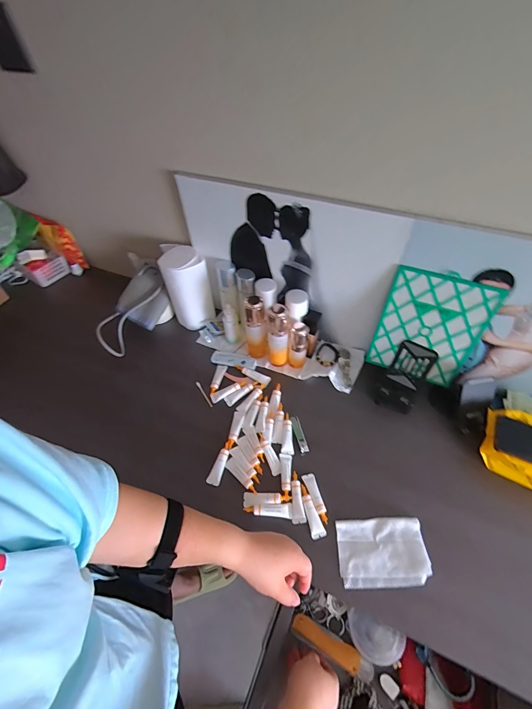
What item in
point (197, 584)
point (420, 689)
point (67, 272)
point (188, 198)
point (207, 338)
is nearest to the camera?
point (420, 689)

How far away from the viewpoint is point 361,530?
525mm

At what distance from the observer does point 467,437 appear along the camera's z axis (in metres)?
0.62

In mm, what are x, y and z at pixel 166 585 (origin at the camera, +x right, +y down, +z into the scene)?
(-123, 286, 393)

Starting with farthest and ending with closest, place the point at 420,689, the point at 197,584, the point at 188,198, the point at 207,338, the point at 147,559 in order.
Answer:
the point at 197,584 > the point at 207,338 > the point at 188,198 > the point at 420,689 > the point at 147,559

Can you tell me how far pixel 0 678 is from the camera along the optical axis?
0.19m

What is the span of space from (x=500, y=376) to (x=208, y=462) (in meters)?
0.60

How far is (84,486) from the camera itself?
30.2 cm

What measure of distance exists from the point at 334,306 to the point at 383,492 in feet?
1.20

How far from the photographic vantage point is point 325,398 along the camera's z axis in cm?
68.8

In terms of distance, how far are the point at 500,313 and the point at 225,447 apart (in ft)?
1.78

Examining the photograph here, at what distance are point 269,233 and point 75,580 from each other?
1.866 ft

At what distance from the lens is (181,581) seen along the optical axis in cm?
106.7

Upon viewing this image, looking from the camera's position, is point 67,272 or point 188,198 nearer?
point 188,198

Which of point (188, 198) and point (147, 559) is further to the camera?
point (188, 198)

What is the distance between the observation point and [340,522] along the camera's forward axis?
1.733 feet

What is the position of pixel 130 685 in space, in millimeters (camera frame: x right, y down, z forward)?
(-138, 336, 323)

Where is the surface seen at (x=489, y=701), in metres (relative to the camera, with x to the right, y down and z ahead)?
(0.307, 0.477, 0.437)

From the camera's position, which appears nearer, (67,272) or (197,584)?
(67,272)

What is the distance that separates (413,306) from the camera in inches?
22.91

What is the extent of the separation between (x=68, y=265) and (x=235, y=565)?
3.098ft

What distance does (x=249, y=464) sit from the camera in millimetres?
594

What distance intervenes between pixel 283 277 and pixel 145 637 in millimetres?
613
